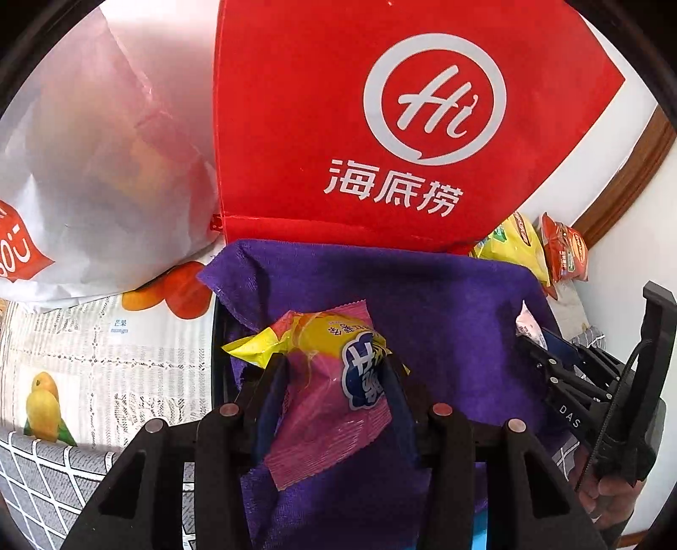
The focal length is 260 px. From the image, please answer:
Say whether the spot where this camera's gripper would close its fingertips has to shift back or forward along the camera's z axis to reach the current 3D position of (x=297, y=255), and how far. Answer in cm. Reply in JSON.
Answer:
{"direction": "forward", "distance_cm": 4.8}

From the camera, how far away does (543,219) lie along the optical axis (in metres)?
0.35

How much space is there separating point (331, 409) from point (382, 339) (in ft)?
0.14

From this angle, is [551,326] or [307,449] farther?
[551,326]

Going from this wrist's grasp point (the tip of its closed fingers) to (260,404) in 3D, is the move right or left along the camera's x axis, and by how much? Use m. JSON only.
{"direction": "left", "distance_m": 0.023}

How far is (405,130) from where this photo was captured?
0.382 ft

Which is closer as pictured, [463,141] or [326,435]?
[326,435]

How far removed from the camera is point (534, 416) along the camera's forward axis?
18.5 cm

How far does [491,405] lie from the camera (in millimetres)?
185

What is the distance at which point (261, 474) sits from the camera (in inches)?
4.31

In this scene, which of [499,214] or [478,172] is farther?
[499,214]

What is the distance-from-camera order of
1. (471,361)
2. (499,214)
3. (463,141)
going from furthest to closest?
(471,361)
(499,214)
(463,141)

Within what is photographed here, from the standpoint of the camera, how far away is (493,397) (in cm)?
19.0

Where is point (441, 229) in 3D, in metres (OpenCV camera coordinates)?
(0.084, -0.050, 0.187)

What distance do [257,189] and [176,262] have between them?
0.09 meters

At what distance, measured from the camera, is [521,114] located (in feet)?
0.31

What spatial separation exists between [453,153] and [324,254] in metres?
0.11

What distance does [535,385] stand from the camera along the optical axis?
0.20 m

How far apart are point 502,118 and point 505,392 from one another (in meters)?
0.23

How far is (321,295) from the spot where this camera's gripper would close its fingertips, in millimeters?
73

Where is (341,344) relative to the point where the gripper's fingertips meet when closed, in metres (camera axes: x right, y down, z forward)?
(0.003, -0.014, -0.024)

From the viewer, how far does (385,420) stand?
11.4 cm

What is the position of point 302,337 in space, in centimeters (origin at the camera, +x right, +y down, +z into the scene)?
(-1.4, 2.0, 11.6)

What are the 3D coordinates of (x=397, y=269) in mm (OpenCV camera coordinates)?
(53, -20, 208)

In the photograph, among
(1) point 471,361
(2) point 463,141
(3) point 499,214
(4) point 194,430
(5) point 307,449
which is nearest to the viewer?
(4) point 194,430

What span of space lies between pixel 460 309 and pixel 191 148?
26.6 centimetres

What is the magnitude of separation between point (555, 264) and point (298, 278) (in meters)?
0.43
